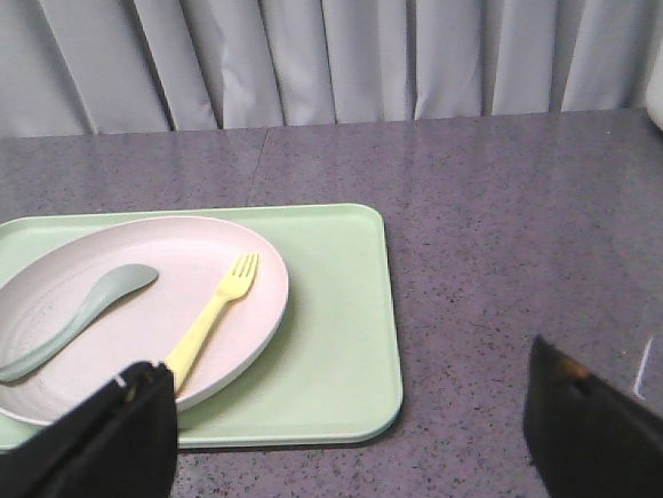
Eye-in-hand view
farther target (the point at (386, 377), the point at (133, 419)): The point at (386, 377).
dist the point at (24, 314) to the point at (386, 377): 281 mm.
camera distance difference the point at (72, 230) vs the point at (326, 278): 82 mm.
direct distance the point at (584, 23)–the point at (133, 419): 715 mm.
lens-to-point at (24, 314) distance: 437 mm.
